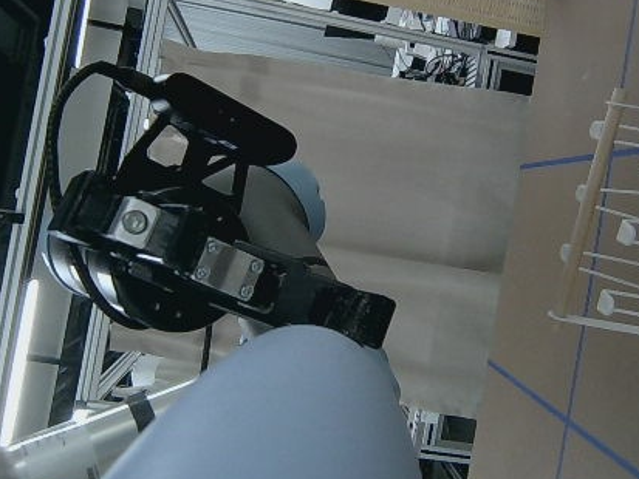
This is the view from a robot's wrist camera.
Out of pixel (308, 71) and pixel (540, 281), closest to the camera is pixel (540, 281).
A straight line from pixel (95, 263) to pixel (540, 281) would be 0.96 m long.
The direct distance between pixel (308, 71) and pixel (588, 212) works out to 1.35 m.
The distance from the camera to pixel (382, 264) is 1.95 m.
